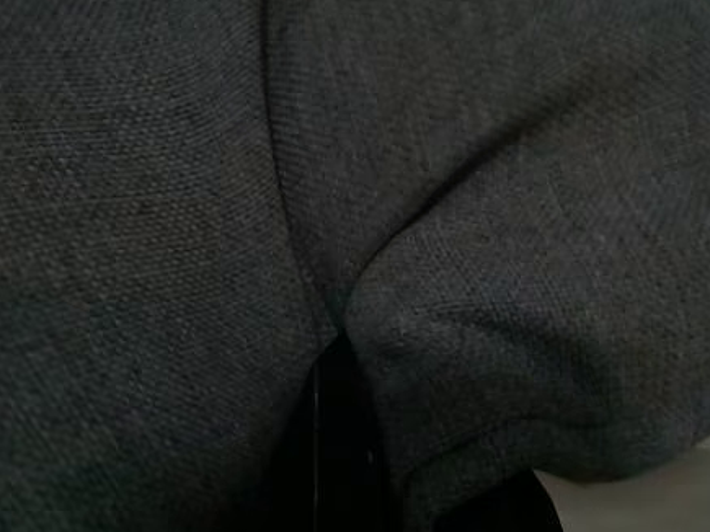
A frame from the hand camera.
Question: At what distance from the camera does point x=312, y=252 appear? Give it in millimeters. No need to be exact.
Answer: 86 millimeters

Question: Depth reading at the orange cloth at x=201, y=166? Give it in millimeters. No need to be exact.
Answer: no orange cloth visible

